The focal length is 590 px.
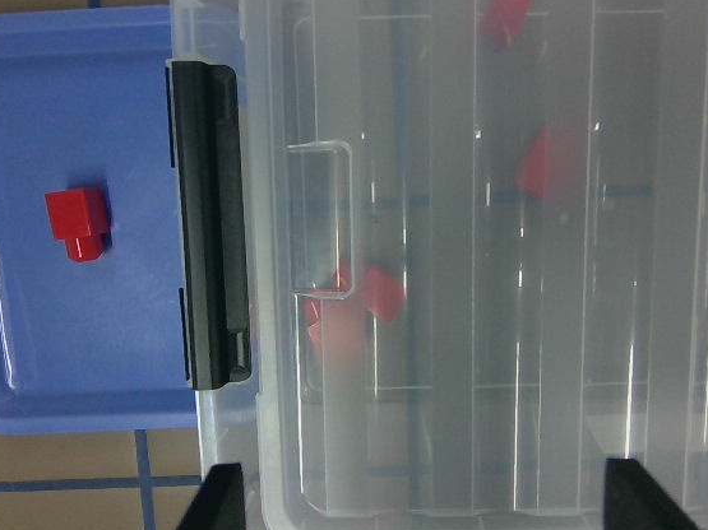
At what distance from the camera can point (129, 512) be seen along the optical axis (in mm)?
531

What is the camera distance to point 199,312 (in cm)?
31.8

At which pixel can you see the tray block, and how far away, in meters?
(78, 218), 0.464 meters

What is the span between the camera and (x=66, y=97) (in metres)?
0.48

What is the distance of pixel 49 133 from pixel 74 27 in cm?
8.9

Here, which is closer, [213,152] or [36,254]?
[213,152]

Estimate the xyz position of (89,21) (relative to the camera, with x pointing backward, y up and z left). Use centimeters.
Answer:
(-44.5, 18.2, 19.6)

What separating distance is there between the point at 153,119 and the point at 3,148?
0.13 meters

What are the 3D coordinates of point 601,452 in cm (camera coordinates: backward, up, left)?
(-28.7, -9.3, -12.2)

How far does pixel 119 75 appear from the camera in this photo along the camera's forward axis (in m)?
0.47

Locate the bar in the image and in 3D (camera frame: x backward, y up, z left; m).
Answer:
[212,221], at (-0.314, 0.023, 0.074)

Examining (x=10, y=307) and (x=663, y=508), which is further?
(x=10, y=307)

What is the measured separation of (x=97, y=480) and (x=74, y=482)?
0.02 meters

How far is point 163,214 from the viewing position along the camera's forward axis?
1.610 ft

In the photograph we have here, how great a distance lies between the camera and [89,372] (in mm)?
511

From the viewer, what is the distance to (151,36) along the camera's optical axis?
17.89 inches

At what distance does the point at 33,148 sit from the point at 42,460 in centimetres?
26.9

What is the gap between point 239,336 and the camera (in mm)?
326

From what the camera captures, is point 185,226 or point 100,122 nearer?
point 185,226
